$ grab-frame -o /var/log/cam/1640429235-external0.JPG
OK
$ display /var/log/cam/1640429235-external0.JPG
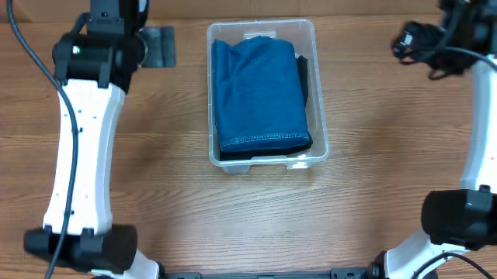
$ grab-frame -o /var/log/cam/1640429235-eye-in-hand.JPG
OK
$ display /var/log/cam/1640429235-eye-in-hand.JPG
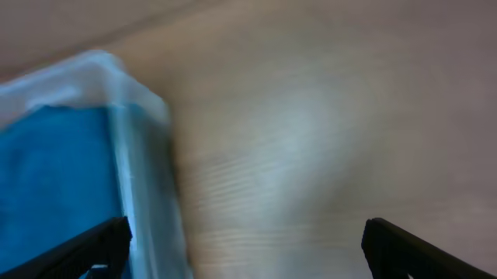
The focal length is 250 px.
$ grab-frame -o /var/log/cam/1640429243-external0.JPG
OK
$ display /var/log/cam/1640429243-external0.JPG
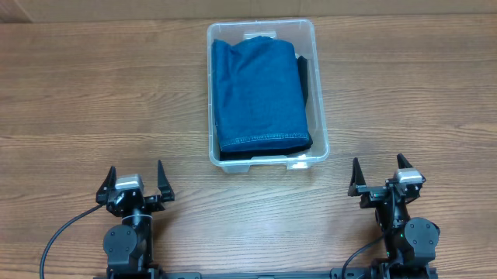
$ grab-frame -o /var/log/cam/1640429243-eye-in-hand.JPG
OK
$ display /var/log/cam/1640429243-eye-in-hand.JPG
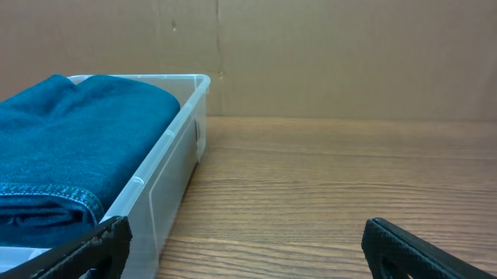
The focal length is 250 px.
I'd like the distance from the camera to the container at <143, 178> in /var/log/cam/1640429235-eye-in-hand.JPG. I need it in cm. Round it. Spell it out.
Thirty-one centimetres.

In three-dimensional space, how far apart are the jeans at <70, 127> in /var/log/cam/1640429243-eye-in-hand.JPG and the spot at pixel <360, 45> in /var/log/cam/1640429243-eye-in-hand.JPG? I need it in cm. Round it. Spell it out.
Fifty-six centimetres.

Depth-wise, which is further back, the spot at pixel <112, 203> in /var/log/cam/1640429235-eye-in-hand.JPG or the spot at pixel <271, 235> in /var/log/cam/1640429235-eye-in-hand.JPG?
The spot at pixel <271, 235> in /var/log/cam/1640429235-eye-in-hand.JPG.

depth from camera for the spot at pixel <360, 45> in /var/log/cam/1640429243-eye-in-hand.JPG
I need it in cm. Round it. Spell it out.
Fifty-five centimetres.

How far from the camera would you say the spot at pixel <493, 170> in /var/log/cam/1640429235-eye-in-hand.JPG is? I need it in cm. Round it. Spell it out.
Thirty-one centimetres.

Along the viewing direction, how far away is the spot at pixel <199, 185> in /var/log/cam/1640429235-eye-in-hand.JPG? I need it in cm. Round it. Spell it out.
Forty centimetres.

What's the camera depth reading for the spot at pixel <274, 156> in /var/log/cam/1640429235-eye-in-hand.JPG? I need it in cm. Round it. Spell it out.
Thirty-seven centimetres.

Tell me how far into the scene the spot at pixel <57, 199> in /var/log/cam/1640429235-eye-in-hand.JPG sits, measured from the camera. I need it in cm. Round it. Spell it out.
Thirty centimetres.

